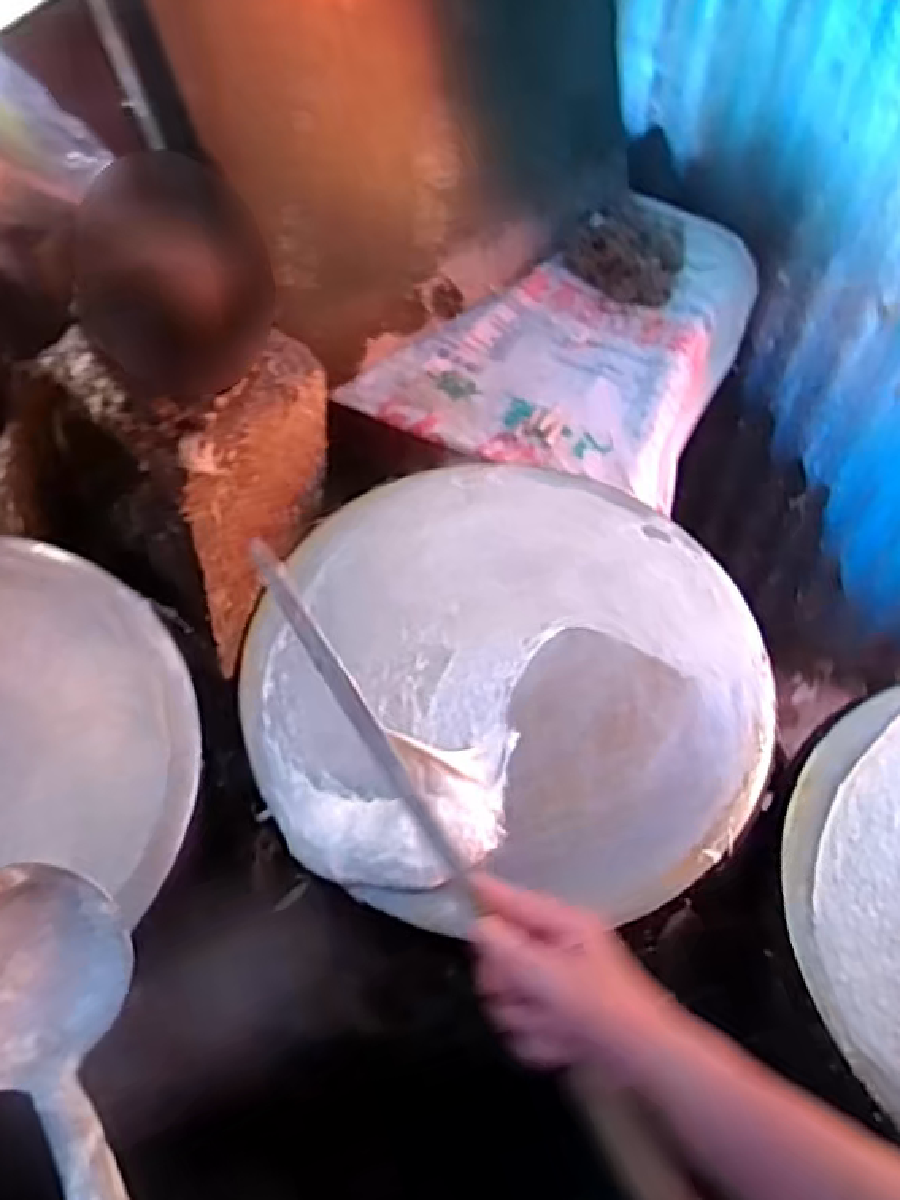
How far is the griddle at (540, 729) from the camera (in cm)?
64.7
